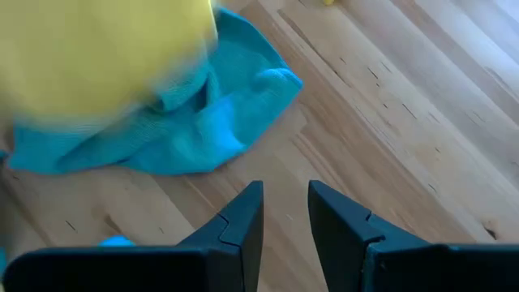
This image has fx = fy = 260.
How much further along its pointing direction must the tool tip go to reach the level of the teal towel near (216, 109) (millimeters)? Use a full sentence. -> In the pointing direction, the distance still to close between the jaws and the teal towel near (216, 109) is 103 mm.
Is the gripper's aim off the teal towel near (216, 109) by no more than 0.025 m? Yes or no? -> No.
